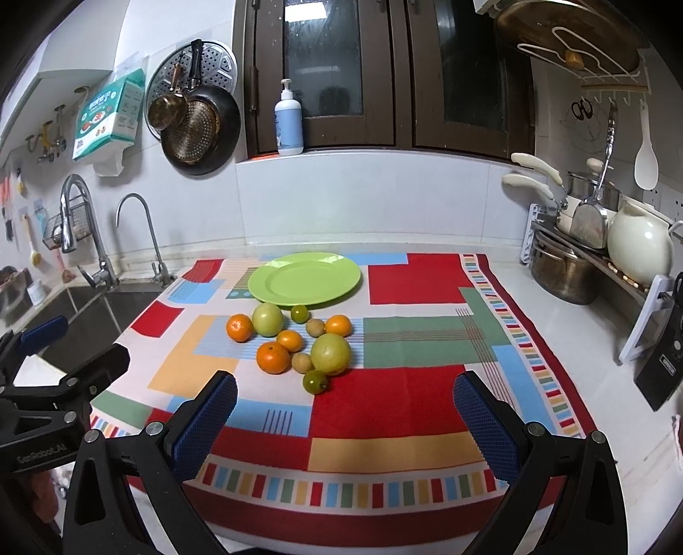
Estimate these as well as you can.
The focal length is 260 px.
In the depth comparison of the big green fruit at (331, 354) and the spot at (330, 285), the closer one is the big green fruit at (331, 354).
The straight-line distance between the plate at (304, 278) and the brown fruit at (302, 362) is 24.7 cm.
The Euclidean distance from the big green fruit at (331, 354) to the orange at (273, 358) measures 7.1 cm.
